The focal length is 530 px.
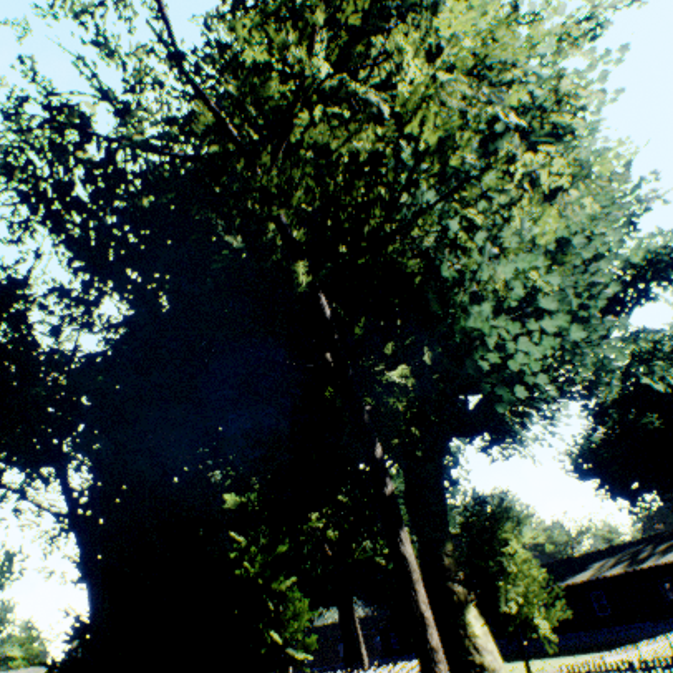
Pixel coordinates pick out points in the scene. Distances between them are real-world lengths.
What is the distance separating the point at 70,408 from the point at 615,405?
177ft

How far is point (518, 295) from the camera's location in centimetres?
1489

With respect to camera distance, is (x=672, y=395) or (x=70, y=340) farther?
(x=672, y=395)

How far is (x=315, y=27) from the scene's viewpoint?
11403 mm

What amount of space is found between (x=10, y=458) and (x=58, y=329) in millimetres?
6065

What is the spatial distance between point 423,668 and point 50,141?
15.2 m

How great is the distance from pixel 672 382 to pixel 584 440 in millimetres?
15420

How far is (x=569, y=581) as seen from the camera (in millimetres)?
38314

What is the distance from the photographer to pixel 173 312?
14755mm

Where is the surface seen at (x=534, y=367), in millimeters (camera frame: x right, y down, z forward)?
(6109, 1086, 16734)

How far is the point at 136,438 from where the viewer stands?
870 inches

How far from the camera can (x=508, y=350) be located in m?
16.1

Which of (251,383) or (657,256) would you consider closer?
(251,383)

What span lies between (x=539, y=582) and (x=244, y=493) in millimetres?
38443

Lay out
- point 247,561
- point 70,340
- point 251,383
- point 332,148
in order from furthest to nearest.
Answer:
point 247,561 > point 70,340 > point 251,383 > point 332,148

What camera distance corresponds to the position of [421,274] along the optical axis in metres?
16.9

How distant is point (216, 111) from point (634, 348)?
112 feet

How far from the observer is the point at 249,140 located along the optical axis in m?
11.3

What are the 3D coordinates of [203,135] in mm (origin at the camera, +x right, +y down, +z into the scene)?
(-2954, -4271, 12200)

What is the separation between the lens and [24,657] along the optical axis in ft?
195

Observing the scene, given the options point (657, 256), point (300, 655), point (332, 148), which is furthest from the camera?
point (300, 655)

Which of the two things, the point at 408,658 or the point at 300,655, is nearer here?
the point at 300,655

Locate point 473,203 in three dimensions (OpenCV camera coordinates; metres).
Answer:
(3.17, -3.00, 13.14)
